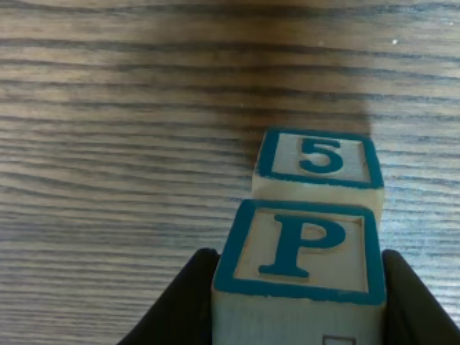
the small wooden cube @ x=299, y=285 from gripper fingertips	2.0 centimeters.
